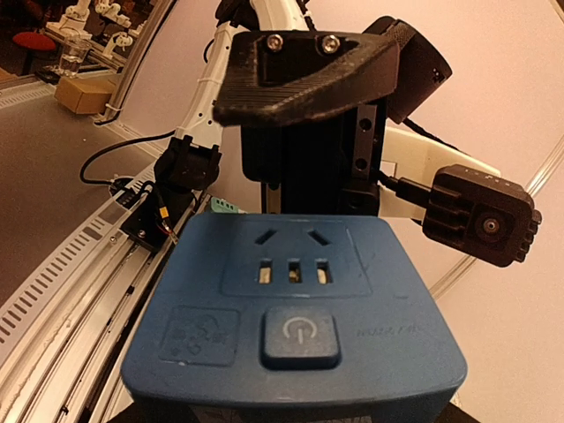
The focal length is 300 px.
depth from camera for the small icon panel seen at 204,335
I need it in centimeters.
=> 4.7
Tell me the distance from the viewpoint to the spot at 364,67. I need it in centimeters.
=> 7.9
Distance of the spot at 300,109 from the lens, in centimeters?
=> 6.2
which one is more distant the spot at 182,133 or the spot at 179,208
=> spot at 179,208
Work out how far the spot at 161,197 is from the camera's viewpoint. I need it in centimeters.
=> 45.1
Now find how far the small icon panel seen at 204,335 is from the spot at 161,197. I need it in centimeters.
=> 44.2
